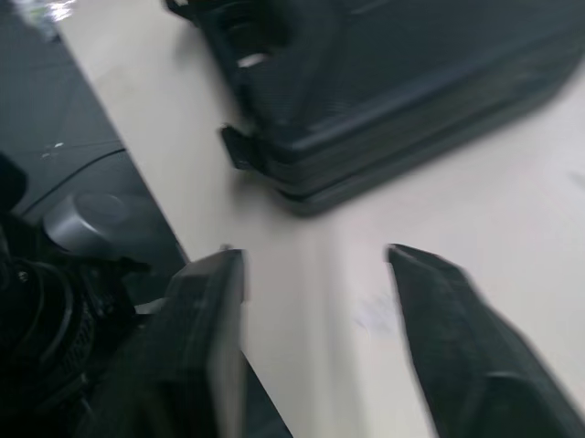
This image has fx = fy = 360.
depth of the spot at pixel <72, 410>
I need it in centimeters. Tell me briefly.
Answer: Roughly 28.3 cm.
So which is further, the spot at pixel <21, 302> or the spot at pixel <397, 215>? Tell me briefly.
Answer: That's the spot at pixel <21, 302>.
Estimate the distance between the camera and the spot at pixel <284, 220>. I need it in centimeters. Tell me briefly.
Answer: It's about 18.8 cm away.
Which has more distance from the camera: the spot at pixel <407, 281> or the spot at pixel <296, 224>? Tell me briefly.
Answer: The spot at pixel <296, 224>, it's more distant.
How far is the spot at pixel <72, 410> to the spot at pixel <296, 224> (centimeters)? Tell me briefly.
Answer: Around 25.2 cm, point to point.
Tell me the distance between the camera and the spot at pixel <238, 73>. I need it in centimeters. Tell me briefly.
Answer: Maybe 17.2 cm.
